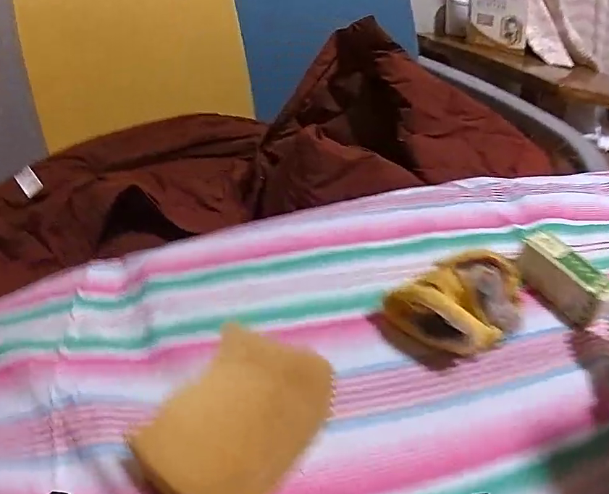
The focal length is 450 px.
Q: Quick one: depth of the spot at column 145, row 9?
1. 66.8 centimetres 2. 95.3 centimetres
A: 1
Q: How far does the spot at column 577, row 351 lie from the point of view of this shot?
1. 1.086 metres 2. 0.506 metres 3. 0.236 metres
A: 3
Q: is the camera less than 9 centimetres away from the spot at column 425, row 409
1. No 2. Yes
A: 1
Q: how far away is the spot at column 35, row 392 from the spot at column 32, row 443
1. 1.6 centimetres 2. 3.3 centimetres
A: 2
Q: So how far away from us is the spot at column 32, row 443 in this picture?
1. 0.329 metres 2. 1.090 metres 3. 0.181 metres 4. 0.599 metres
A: 3
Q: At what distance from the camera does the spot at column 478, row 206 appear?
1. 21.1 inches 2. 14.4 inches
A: 2
